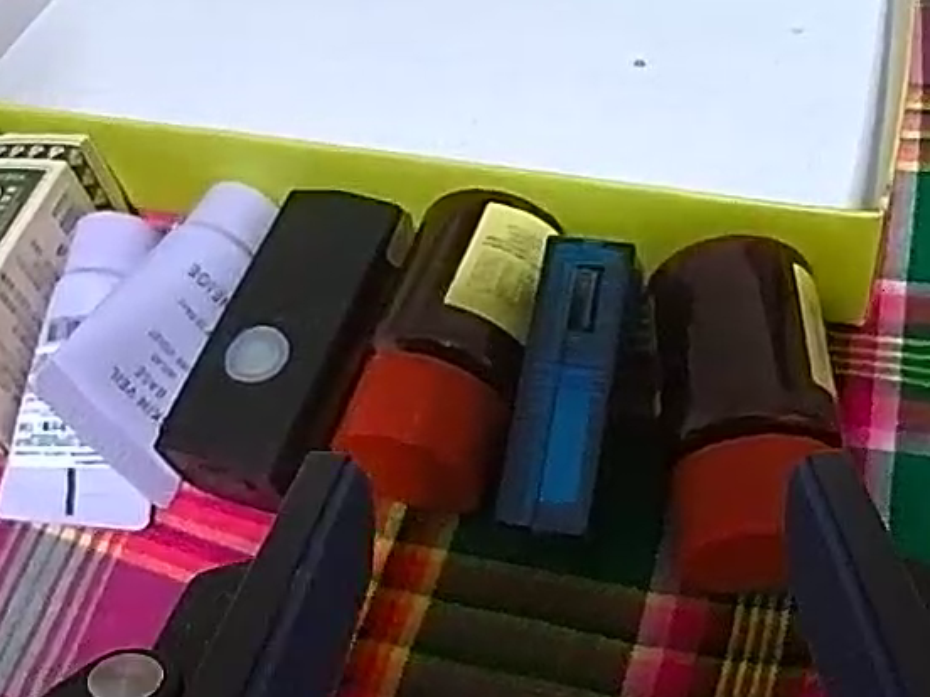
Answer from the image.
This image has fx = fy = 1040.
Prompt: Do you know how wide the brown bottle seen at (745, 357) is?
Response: 2.9 centimeters

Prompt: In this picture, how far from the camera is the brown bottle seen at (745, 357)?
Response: 17.1 centimeters

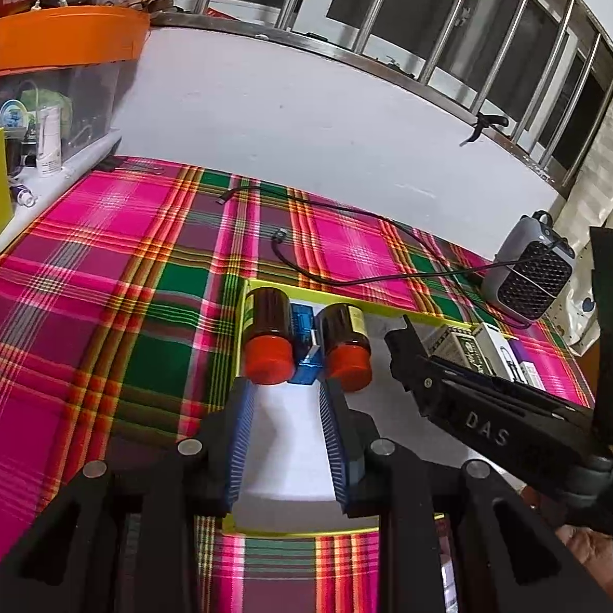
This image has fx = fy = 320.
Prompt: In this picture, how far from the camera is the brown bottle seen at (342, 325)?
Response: 20.3 centimeters

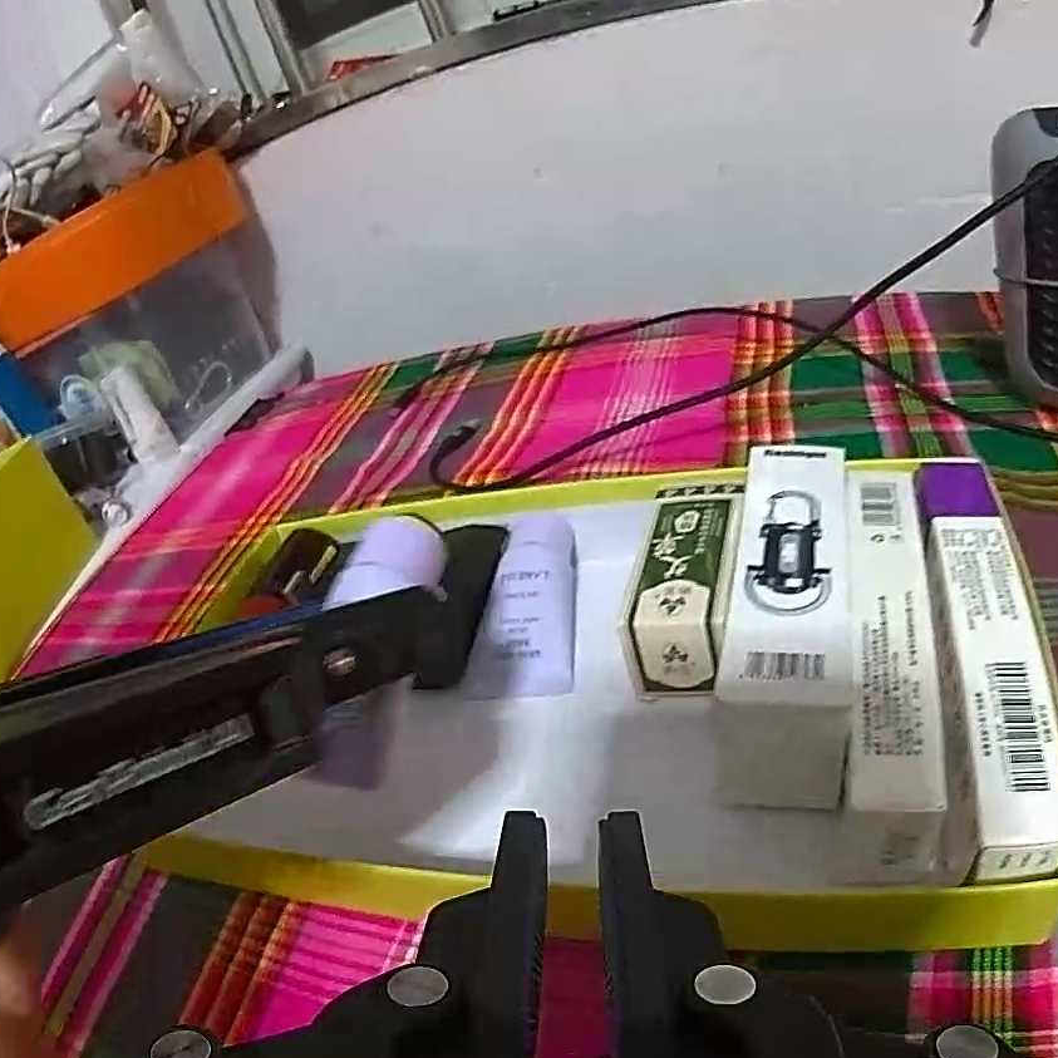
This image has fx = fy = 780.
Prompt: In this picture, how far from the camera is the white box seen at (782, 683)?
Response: 16.5 centimeters

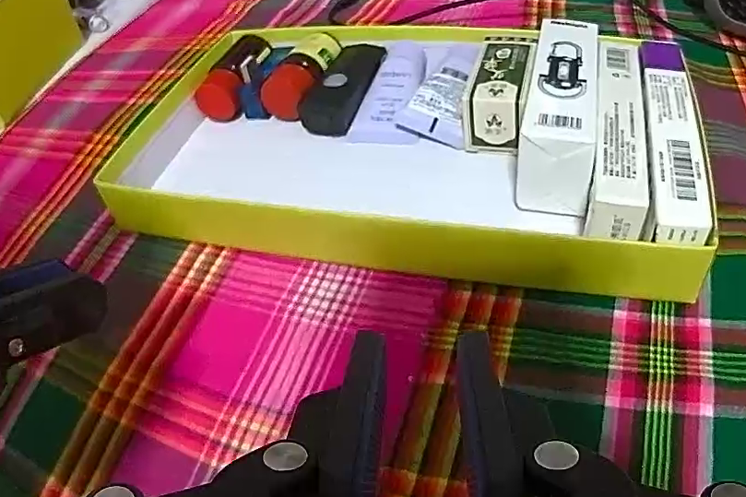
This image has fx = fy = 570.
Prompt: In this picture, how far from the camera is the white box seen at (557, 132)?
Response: 21.6 centimeters

